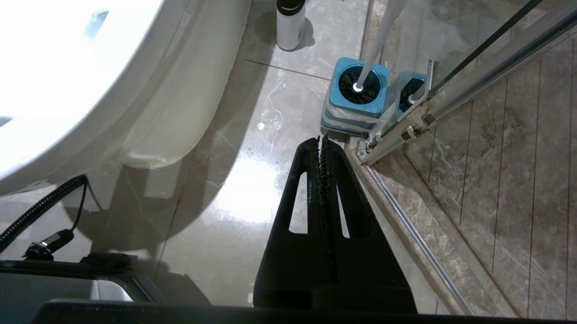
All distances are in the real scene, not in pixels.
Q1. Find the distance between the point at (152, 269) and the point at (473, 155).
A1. ~29.9 inches

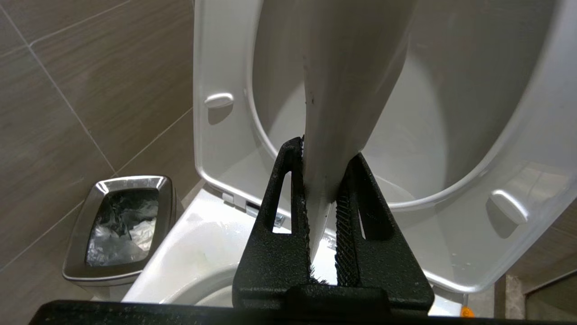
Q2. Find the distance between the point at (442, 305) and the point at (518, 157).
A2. ~9.1 inches

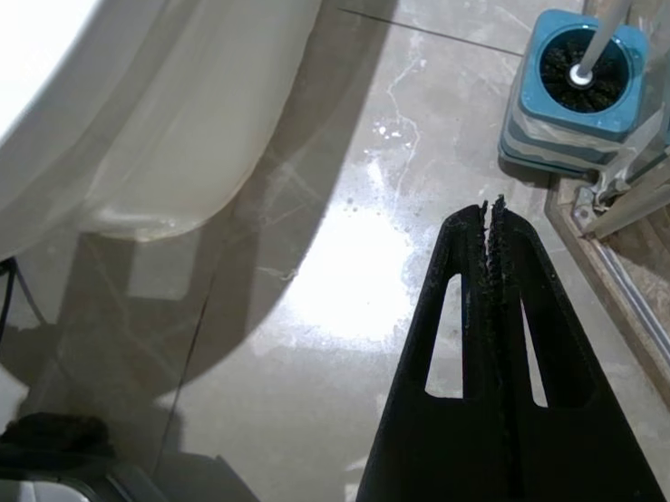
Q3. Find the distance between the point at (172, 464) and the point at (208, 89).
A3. ~15.0 inches

